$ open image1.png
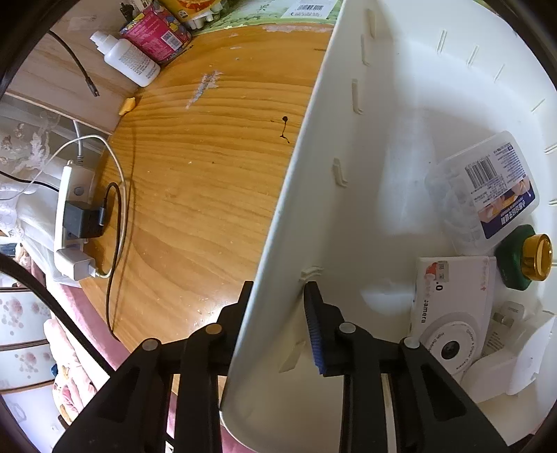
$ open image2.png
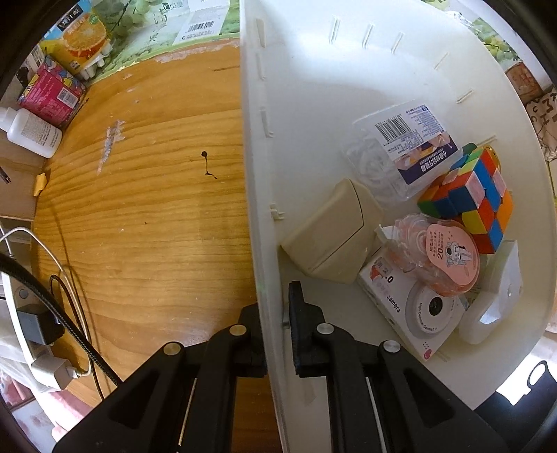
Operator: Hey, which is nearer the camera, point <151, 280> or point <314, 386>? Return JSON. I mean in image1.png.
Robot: {"result": "point <314, 386>"}
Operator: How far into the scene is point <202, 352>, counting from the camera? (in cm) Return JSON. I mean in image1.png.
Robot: {"result_cm": 6.4}
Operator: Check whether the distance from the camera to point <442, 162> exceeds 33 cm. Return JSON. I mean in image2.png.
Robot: {"result": false}
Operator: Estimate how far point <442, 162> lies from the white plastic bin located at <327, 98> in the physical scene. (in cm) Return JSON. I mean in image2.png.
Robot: {"result_cm": 12.6}
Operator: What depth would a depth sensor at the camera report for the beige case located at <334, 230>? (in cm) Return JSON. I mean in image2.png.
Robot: {"result_cm": 14.5}
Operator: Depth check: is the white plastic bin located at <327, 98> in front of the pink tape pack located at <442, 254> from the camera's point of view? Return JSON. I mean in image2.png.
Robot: {"result": false}
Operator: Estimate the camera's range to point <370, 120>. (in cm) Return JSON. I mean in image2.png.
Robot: {"result_cm": 15.2}
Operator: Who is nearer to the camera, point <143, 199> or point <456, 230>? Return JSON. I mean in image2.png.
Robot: {"result": "point <456, 230>"}
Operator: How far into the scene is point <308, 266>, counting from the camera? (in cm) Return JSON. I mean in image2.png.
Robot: {"result_cm": 14.6}
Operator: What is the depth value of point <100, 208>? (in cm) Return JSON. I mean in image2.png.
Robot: {"result_cm": 18.8}
